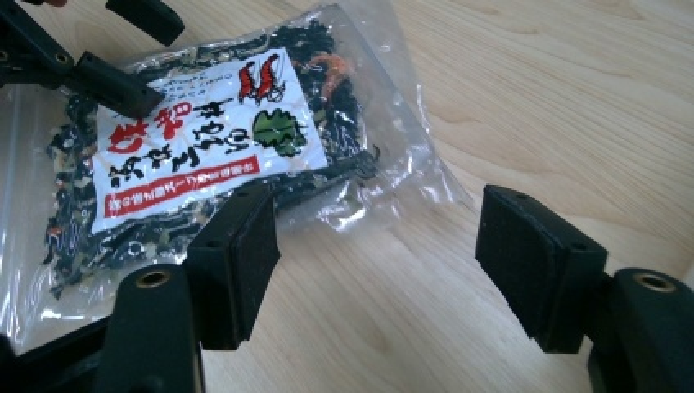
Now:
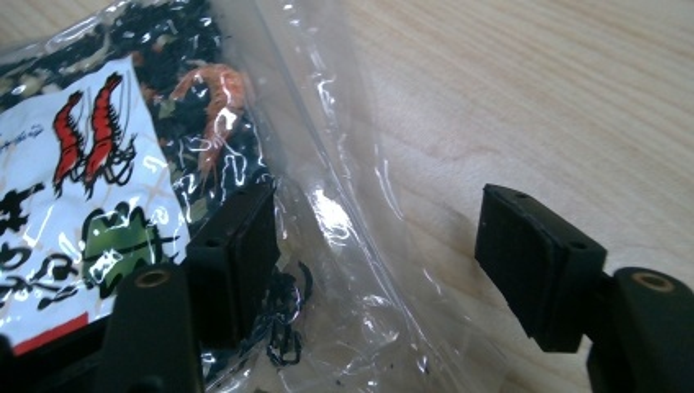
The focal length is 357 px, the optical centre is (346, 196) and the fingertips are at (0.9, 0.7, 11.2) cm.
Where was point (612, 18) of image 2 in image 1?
[546, 70]
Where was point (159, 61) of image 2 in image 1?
[299, 51]
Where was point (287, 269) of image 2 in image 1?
[367, 148]
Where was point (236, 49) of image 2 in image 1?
[344, 49]
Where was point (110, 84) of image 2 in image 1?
[271, 58]
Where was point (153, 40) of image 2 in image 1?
[295, 42]
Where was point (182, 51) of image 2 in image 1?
[313, 47]
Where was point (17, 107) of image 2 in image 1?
[217, 65]
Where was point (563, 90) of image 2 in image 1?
[518, 98]
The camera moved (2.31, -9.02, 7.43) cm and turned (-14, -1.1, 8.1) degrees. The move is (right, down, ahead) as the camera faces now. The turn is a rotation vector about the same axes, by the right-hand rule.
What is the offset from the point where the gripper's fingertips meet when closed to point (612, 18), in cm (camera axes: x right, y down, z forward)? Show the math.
Same point in image 1: (546, 70)
Lens distortion: small
Without the rotation = (546, 70) rotated by (14, 1.1, -8.1) degrees = (555, -76)
Disparity in y = -76 - 18 = -94 px
Pixels from centre = -76 - 196 = -272 px
Depth = (focal length * move down - pixels from centre * move ahead) / disparity = (357 * (-9.02) - (-272) * 7.43) / (-94) = (-3220.14 - (-2020.96)) / (-94) = -1199.18 / (-94) = 12.8 cm
Right of the camera ≈ 9.7 cm
Down from the camera ≈ -6.4 cm
Offset = (right, down, depth) - fingertips = (9.7, -6.4, 12.8) - (0.9, 0.7, 11.2) = (8.8, -7.1, 1.6) cm
Would closing now pinch that exact spot? no
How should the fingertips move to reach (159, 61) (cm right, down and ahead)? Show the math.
Same point in image 1: (299, 51)
Lens distortion: small
Without the rotation = (299, 51) rotated by (14, 1.1, -8.1) degrees = (270, -54)
Disparity in y = -54 - 61 = -115 px
Pixels from centre = -54 - 196 = -250 px
Depth = (focal length * move down - pixels from centre * move ahead) / disparity = (357 * (-9.02) - (-250) * 7.43) / (-115) = (-3220.14 - (-1857.5)) / (-115) = -1362.64 / (-115) = 11.8 cm
Right of the camera = (x - centre x) * depth / focal length = (159 - 346) * 11.8 / 357 = -6.2 cm
Down from the camera = (y - centre y) * depth / focal length = (61 - 196) * 11.8 / 357 = -4.5 cm
Offset = (right, down, depth) - fingertips = (-6.2, -4.5, 11.8) - (0.9, 0.7, 11.2) = (-7.1, -5.2, 0.6) cm
Would closing now pinch that exact spot? no
